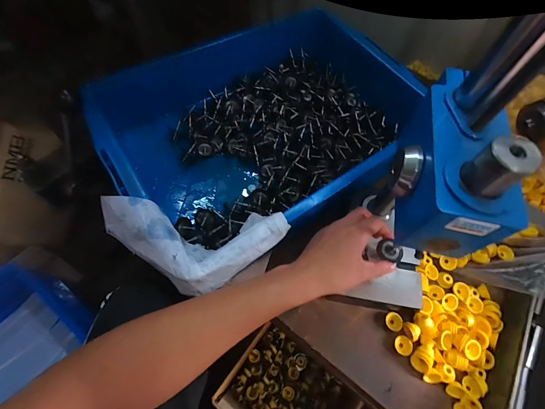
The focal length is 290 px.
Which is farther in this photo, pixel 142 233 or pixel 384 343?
pixel 384 343

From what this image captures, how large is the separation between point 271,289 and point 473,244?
0.187 m

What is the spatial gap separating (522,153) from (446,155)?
48 millimetres

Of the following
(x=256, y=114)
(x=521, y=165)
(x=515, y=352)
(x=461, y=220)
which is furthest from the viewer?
(x=256, y=114)

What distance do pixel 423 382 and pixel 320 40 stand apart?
0.643 meters

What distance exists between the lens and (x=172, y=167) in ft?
1.660

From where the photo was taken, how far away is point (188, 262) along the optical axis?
32.3 cm

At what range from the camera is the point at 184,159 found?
1.681ft

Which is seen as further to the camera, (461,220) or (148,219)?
(148,219)

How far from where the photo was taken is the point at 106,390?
0.235m

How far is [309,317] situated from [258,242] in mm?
167

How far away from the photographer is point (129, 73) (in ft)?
1.462

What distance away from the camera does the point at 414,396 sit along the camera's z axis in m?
0.385

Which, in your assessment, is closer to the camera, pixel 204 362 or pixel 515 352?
pixel 204 362

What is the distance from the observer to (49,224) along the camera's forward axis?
77.7 centimetres

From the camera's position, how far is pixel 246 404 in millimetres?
605

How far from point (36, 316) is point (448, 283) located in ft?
2.846

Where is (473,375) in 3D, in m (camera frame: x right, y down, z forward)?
(0.276, 0.234, 0.391)

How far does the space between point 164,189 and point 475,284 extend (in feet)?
1.724

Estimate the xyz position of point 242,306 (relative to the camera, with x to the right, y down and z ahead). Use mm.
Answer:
(-30, 102, 288)

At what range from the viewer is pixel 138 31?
2.353 feet

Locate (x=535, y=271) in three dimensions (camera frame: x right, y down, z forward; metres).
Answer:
(0.389, 0.099, 0.418)

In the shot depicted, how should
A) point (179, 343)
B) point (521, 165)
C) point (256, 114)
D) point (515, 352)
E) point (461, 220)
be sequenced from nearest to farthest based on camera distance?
point (521, 165) < point (461, 220) < point (179, 343) < point (515, 352) < point (256, 114)
